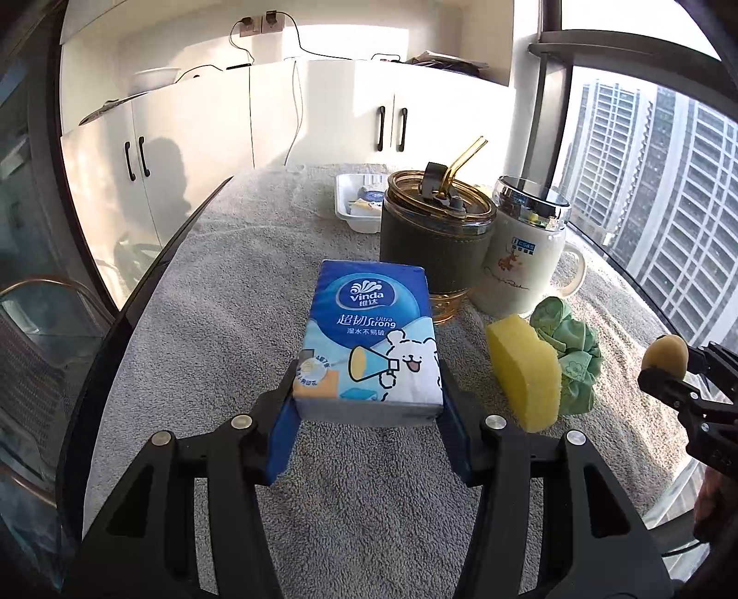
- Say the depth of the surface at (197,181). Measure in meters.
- 0.683 metres
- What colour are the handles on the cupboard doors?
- Black
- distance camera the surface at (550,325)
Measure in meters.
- 0.175 metres
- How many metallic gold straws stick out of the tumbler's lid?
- There is one gold straw.
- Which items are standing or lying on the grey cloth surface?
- Tissue pack, tumbler, mug, sponge, green cloth, white tray
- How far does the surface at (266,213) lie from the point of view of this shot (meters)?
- 0.411 metres
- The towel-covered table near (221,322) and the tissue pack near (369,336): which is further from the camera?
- the towel-covered table
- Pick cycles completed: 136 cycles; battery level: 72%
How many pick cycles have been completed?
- 136 cycles
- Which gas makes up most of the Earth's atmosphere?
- Nitrogen makes up most of the Earth's atmosphere.
